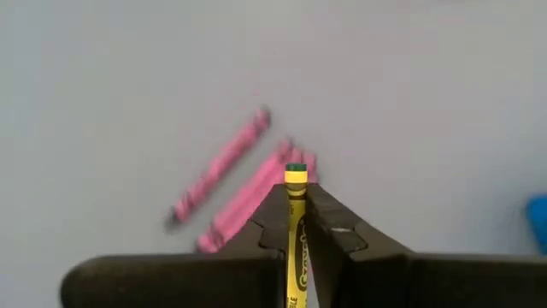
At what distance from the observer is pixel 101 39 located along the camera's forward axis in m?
0.191

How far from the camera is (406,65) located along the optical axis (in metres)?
0.195

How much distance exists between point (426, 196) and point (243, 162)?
0.116 m

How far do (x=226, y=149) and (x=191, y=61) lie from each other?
0.221 feet

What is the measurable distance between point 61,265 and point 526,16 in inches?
14.02

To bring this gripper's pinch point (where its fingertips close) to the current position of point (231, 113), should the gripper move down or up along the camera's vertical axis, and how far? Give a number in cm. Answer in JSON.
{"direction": "up", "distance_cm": 4.5}

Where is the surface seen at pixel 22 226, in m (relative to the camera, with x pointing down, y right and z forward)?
(0.042, -0.144, 0.160)

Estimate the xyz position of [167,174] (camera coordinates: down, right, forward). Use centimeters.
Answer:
(1.2, -6.4, 17.0)

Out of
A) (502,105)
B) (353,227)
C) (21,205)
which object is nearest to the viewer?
(353,227)

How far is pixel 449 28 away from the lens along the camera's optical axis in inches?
8.04

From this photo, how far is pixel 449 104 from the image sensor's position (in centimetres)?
18.9

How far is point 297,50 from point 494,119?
0.143 metres

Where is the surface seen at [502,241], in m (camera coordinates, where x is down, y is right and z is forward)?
(0.053, 0.140, 0.168)

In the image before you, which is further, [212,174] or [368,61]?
[368,61]

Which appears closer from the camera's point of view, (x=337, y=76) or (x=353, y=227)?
(x=353, y=227)

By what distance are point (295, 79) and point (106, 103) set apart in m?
0.125

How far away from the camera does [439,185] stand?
0.575 ft

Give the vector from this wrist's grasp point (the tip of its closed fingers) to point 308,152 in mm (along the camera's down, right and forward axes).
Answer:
(-19, 13, 68)

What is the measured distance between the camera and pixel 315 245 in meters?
0.086

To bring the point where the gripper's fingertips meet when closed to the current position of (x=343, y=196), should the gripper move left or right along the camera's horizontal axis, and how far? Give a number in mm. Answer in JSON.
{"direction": "right", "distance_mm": 33}

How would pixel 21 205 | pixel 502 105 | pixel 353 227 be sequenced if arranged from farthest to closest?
1. pixel 502 105
2. pixel 21 205
3. pixel 353 227

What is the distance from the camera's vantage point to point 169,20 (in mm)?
196

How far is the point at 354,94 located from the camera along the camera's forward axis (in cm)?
18.8

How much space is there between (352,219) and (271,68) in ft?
0.457

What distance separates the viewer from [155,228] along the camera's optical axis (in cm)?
16.2

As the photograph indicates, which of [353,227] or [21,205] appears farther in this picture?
[21,205]

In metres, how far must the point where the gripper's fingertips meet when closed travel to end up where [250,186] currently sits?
0.061
